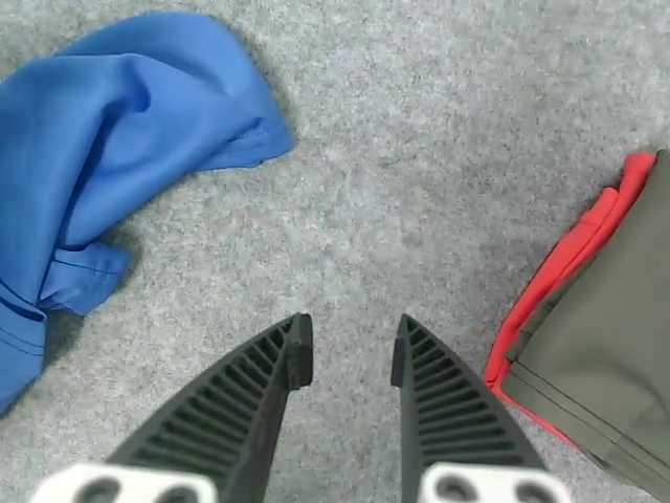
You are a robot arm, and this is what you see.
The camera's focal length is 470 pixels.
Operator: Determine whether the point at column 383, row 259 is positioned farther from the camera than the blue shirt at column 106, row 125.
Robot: Yes
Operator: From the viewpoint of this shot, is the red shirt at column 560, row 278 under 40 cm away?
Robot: Yes
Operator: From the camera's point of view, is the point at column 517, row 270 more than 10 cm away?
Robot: Yes
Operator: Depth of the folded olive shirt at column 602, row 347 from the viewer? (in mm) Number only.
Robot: 262
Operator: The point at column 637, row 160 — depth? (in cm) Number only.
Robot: 29.1
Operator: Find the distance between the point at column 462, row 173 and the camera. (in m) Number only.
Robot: 0.295
